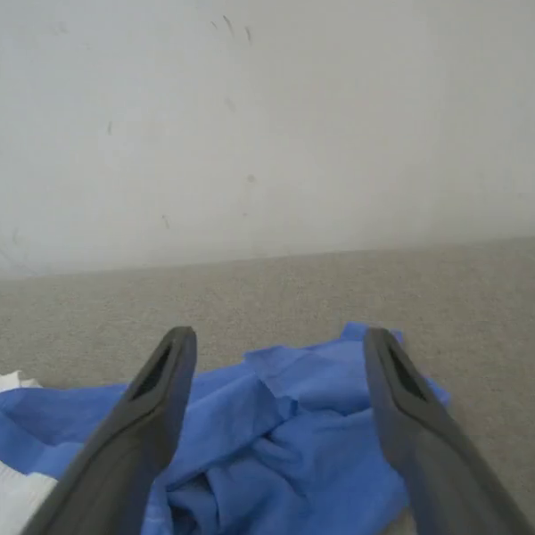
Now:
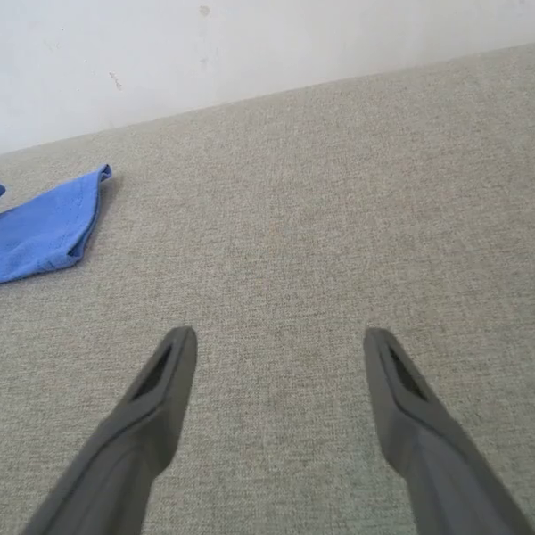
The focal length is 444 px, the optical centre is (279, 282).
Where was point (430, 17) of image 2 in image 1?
[441, 202]
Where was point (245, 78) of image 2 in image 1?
[278, 232]
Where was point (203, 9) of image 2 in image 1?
[250, 177]
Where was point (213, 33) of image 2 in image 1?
[255, 195]
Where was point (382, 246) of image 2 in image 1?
hidden
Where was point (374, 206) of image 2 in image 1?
hidden
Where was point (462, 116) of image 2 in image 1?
[466, 311]
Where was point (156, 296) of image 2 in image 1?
hidden
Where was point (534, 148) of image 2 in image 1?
[526, 353]
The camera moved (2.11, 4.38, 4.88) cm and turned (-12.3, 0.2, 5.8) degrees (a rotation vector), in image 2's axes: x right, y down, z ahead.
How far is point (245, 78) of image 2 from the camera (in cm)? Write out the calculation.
In image 1: (278, 232)
Lens distortion: small
Corrected for the turn = (278, 232) rotated by (12.3, -0.2, -5.8) degrees = (266, 132)
Disparity in y = 132 − 78 = 54 px
Pixels from centre = 132 − 282 = -150 px
Depth = (focal length × move down − pixels from centre × move ahead) / disparity = (444 × 4.38 − (-150) × 4.88) / 54 = (1944.72 − (-732)) / 54 = 2676.72 / 54 = 49.6 cm
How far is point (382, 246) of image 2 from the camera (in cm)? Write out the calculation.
In image 1: hidden, so can't triangulate
Depth by eye ≈ 22.1 cm
